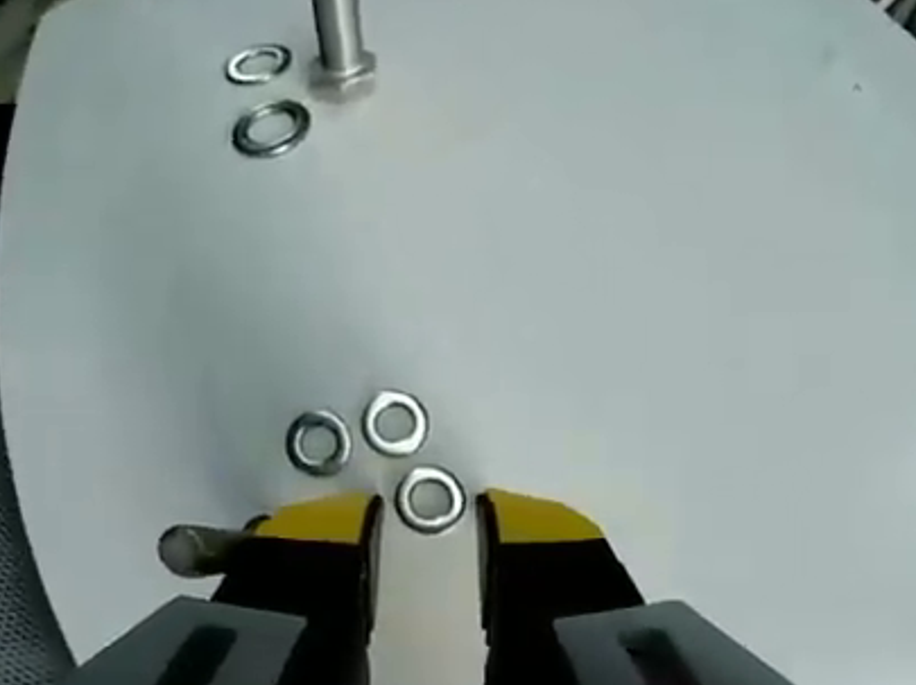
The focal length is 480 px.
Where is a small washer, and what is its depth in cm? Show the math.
Location: (390, 399)
Edges: (365, 423), (428, 423)
Size in the image = 428 - 365 = 63 px
Physical size ≈ 1.8 cm
Distance from the camera = focal length × physical size / size in the image = 480 × 1.8 / 63 = 13.7 cm
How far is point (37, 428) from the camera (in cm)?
12.9
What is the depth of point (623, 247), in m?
0.163
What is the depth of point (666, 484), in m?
0.121
